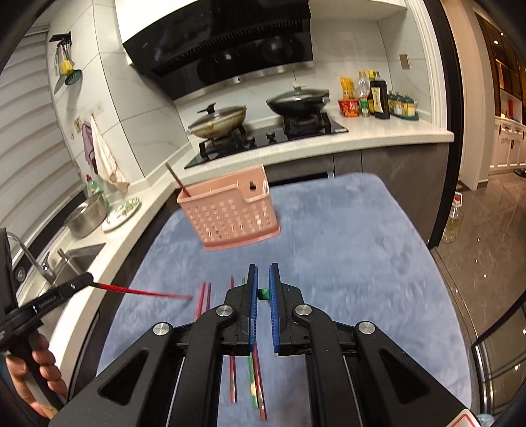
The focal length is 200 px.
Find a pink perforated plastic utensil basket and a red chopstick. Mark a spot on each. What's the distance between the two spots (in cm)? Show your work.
Pink perforated plastic utensil basket: pixel (229, 209), depth ≈ 40.2 cm
Red chopstick: pixel (185, 190), depth ≈ 42.8 cm
Difference in the image plane ≈ 11.6 cm
Depth difference = 42.8 - 40.2 = 2.6 cm
Distance = sqrt(difference in the image plane^2 + depth difference^2) = sqrt(11.6^2 + 2.6^2) = 11.9 cm
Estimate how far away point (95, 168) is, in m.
0.722
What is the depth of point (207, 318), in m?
0.070
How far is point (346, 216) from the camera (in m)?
0.435
